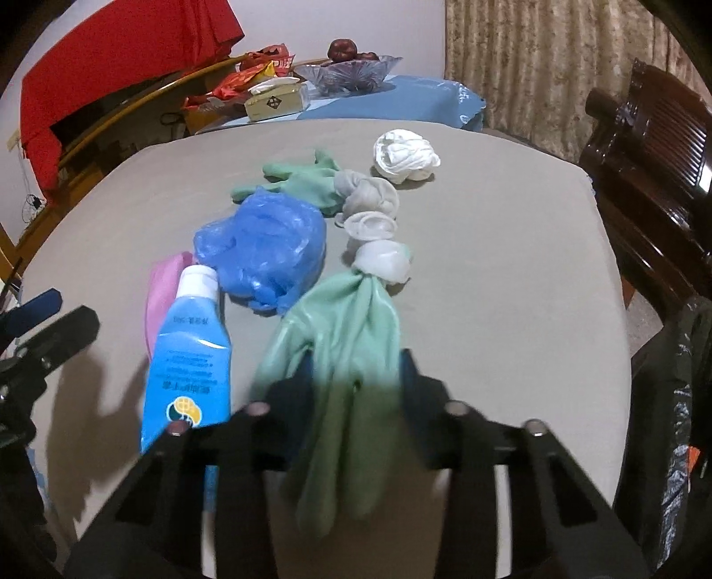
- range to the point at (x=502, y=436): 0.065m.
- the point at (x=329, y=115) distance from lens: 0.401m.
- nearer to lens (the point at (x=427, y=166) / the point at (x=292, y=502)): The point at (x=292, y=502).
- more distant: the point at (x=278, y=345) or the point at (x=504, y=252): The point at (x=504, y=252).
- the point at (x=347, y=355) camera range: 0.107m.
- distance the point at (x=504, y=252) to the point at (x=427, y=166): 0.094m.
